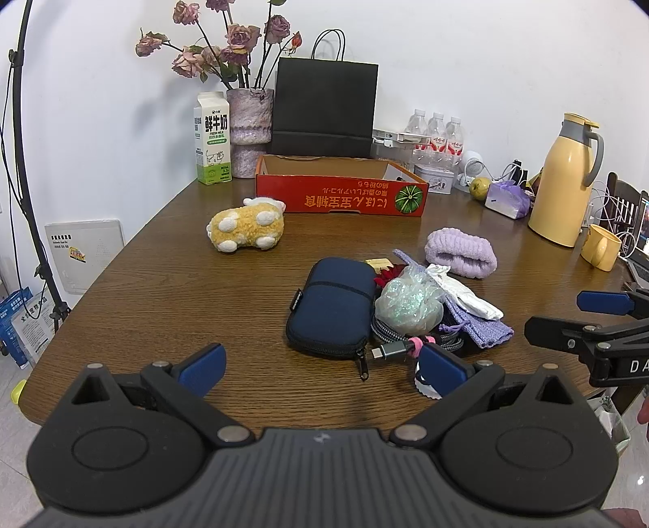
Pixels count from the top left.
Would someone be mistaken to describe the navy pouch as bigger than the black paper bag at (323,112)?
yes
If a list named the navy pouch as the compact one and the black paper bag at (323,112) as the bulky one, would the list contain an error?
no
